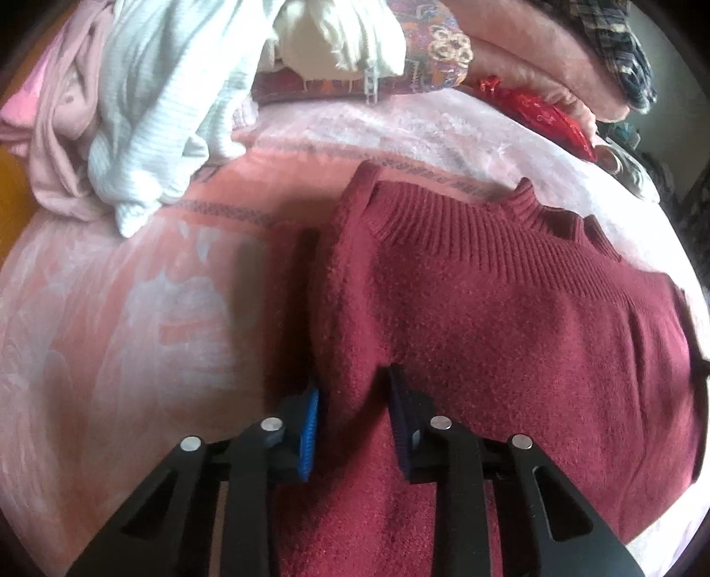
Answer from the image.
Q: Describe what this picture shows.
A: A two-fingered black gripper reaches into a dark red knitted sweater laid on a pink and white covered surface, with piles of other clothes and fabrics behind it.
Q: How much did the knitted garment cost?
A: I can't tell its price from the photo.
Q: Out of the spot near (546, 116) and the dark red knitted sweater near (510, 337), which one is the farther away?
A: spot near (546, 116)
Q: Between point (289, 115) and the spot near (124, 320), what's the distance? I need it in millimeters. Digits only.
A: 295
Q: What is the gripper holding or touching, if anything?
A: The gripper's fingers are at a dark red knitted garment and appear to be pinching a fold of it.
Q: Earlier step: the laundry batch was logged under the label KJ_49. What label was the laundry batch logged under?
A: The laundry batch was logged under the label KJ_49.
